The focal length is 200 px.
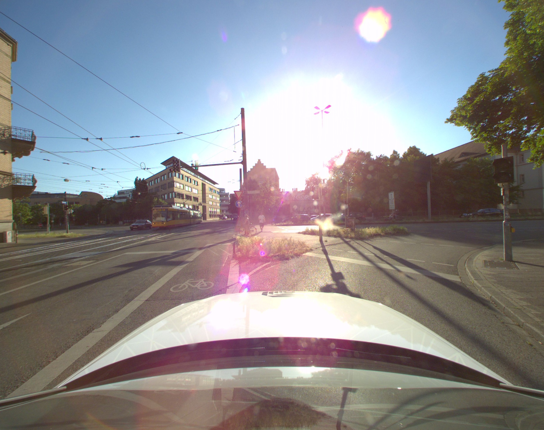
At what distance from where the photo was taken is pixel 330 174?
216ft

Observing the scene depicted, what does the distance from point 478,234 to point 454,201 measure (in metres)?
32.8

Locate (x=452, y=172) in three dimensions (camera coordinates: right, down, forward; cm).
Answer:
(3105, -720, 3583)

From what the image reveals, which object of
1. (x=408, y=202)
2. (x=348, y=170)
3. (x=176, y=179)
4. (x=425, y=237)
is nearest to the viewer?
(x=425, y=237)

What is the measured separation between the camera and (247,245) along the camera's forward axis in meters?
8.36

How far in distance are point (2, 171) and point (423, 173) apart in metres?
37.8

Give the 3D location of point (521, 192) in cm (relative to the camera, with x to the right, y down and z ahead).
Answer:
(4891, -426, 4061)

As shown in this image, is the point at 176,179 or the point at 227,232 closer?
the point at 227,232

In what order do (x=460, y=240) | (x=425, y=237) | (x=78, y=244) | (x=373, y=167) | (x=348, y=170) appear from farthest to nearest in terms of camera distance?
(x=348, y=170) → (x=373, y=167) → (x=78, y=244) → (x=425, y=237) → (x=460, y=240)

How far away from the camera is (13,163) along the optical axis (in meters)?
15.5

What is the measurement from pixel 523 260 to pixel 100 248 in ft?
55.7

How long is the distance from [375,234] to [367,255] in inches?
258

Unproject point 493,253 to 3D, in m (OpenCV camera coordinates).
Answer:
(7.71, 1.39, 7.21)

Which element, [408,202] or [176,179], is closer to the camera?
[408,202]

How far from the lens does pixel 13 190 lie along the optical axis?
1555 centimetres

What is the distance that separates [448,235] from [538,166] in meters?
5.24

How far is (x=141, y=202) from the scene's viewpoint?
56.6 m

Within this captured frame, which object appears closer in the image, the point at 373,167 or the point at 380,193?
the point at 380,193

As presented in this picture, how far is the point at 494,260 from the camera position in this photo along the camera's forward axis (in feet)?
20.5

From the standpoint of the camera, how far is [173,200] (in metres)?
67.2

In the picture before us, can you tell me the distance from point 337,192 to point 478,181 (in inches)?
899

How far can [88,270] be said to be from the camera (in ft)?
19.8

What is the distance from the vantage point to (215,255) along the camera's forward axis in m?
8.07
